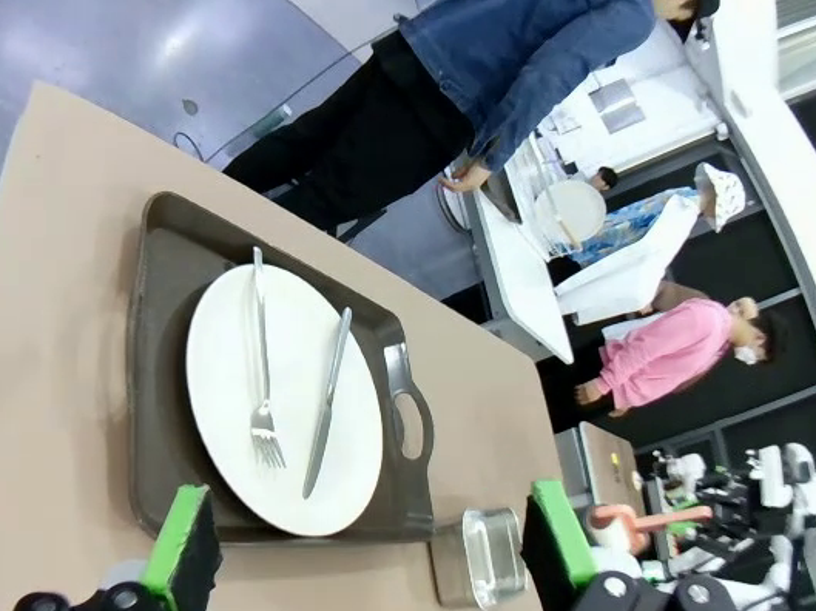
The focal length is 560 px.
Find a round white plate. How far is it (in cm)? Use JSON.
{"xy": [295, 363], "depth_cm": 53.0}
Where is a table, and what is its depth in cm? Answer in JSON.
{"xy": [42, 349], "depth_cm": 33.3}
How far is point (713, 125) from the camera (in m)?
3.900
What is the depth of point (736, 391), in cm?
360.3
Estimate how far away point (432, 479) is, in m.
0.697
